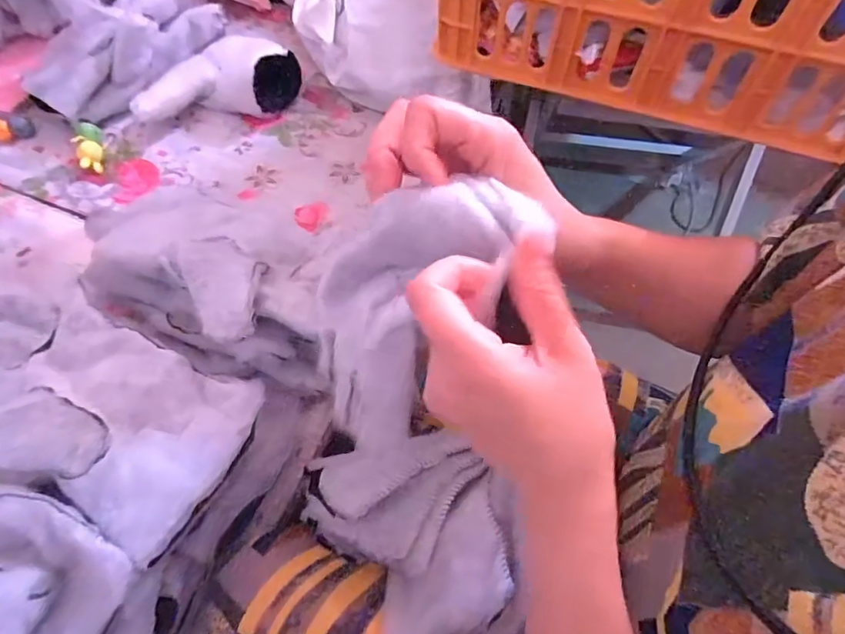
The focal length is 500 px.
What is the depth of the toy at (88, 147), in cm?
60.5
